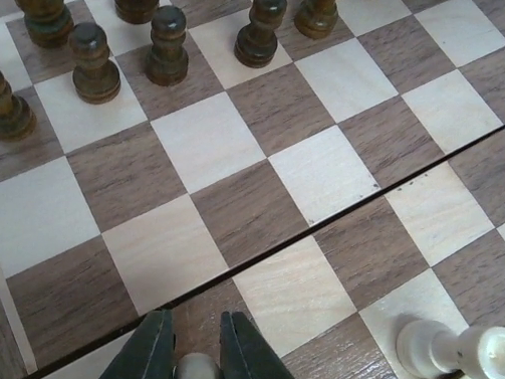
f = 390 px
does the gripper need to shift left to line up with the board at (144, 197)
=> Yes.
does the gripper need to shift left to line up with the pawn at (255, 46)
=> No.
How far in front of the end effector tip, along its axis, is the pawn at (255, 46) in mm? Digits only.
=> 78
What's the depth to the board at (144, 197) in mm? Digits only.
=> 128
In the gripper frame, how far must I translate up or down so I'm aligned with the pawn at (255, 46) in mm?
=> 60 up
